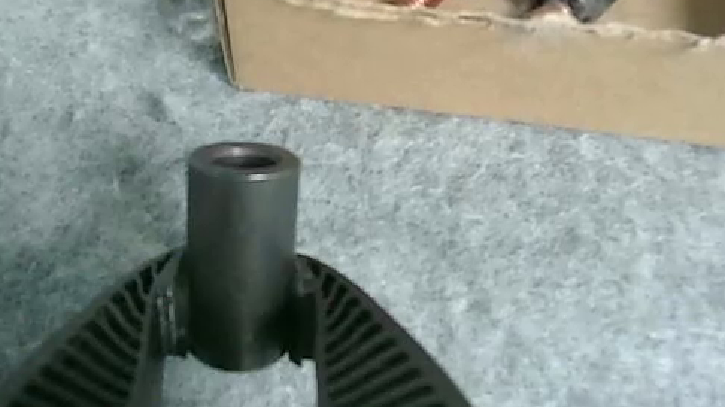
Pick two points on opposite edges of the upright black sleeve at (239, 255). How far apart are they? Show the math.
Actual span ≈ 1.8 cm
Edges: (184, 254), (295, 258)
Span in the image = sqrt((295 - 184)^2 + (258 - 254)^2) = 111 px
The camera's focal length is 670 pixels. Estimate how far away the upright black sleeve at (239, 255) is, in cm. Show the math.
Depth = focal length * actual span / span in the image = 670 * 1.8 / 111 = 10.9 cm
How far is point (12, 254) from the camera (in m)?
0.162
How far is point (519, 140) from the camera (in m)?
0.176
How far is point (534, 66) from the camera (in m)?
0.150
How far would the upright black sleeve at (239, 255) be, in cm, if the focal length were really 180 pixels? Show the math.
Depth = focal length * actual span / span in the image = 180 * 1.8 / 111 = 2.9 cm
